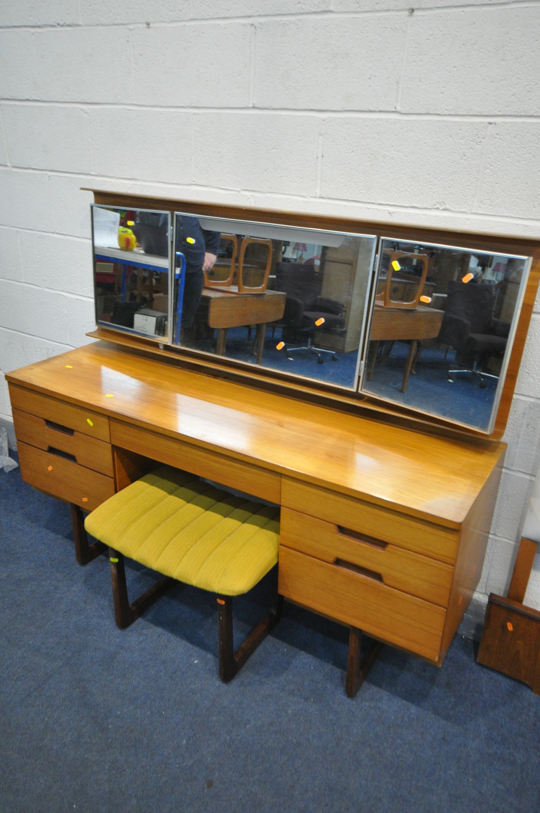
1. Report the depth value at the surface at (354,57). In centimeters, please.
205.4
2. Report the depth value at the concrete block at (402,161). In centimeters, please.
207.4
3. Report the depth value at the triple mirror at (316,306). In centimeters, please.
214.6
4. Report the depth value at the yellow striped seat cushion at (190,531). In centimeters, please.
212.6
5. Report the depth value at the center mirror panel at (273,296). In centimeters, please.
221.3
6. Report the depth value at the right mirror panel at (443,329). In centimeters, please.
197.1
